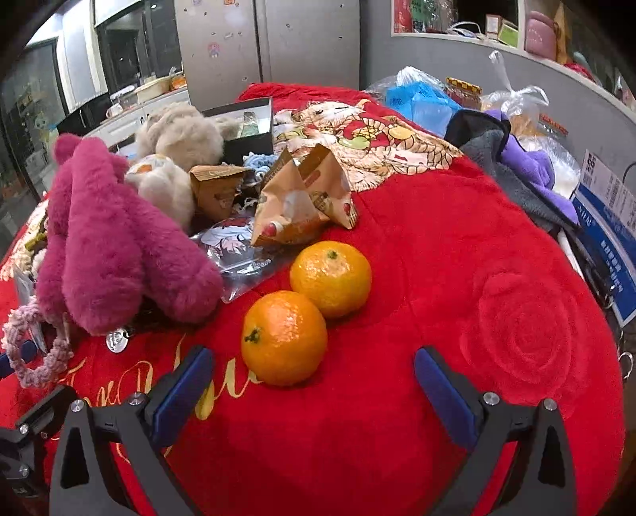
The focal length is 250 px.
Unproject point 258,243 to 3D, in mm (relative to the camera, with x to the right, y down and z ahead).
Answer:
(-30, -17, 132)

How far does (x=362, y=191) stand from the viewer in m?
0.191

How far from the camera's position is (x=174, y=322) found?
0.121 metres

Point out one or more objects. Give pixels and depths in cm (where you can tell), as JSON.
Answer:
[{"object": "blue carton", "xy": [608, 222]}, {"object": "beige plush", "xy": [179, 135], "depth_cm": 14.0}, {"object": "black box", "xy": [247, 127], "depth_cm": 30.4}]

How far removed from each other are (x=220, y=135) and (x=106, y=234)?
0.447 feet

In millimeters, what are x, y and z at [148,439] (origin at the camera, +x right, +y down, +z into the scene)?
(-47, 47, 45)

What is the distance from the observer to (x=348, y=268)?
0.109 m

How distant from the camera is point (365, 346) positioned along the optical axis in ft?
0.367

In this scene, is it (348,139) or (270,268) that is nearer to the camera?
(270,268)

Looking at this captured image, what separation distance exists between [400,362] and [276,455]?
0.071 metres

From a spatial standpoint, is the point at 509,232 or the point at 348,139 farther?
the point at 348,139

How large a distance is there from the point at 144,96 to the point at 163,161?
192.3 cm

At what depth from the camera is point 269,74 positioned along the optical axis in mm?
901

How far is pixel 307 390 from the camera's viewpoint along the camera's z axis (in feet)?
0.327

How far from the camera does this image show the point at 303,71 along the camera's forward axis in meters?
0.911

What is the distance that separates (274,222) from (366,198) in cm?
8.9

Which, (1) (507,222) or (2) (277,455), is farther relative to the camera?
(1) (507,222)

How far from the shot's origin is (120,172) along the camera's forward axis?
3.83 inches
